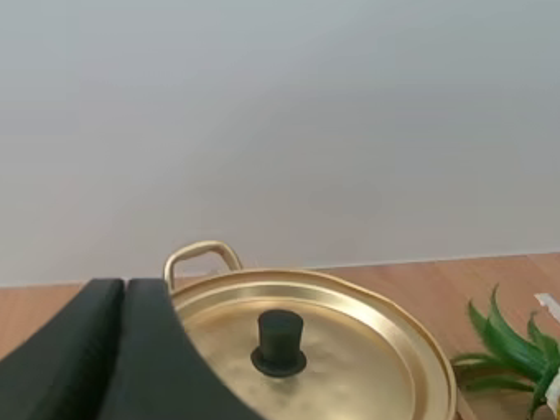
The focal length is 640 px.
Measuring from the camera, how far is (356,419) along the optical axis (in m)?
0.311

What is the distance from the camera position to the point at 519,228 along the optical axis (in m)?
0.577

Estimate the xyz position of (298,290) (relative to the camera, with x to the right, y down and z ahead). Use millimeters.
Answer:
(10, 49, 403)

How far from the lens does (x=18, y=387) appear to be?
0.075 meters

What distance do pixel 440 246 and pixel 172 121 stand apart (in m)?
0.255

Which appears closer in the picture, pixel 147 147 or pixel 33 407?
pixel 33 407

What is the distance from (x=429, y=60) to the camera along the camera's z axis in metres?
0.492

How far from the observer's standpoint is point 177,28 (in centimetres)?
44.5

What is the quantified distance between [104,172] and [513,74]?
32.4 centimetres

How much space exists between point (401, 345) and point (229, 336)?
0.092m

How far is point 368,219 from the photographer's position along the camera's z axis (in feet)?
1.792

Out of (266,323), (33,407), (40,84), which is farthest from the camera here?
(40,84)

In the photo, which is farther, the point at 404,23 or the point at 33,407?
the point at 404,23

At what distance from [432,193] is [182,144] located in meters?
0.210

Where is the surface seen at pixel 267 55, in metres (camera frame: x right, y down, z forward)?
(-0.009, -0.114, 0.466)

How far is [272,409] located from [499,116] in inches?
12.75

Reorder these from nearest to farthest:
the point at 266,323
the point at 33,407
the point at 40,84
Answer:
the point at 33,407 → the point at 266,323 → the point at 40,84

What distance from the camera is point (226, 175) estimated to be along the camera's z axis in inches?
19.87

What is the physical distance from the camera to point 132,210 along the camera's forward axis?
504mm

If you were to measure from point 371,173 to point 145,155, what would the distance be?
0.593ft

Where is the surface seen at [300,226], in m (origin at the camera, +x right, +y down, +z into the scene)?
(0.016, 0.013, 0.537)

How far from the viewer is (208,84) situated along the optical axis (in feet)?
1.538

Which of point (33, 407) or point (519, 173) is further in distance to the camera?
point (519, 173)
